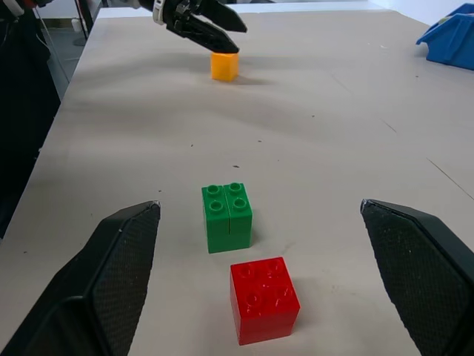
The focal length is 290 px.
Give me the width of the orange-yellow cube at x=224, y=64, please. No need to be exact. Write numbers in words. -> thirty-nine millimetres
Can you tell how far the green cube at x=227, y=216 is from the camera? No need to be exact. Write numbers in words. -> one hundred eighty millimetres
Guess how far the orange-yellow cube at x=224, y=64 is from the lens. No need to be exact. Write numbers in words. -> four hundred three millimetres
Give me the range from the camera to the red cube at x=263, y=298. No need to be exact. Write numbers in words. -> one hundred thirty-eight millimetres
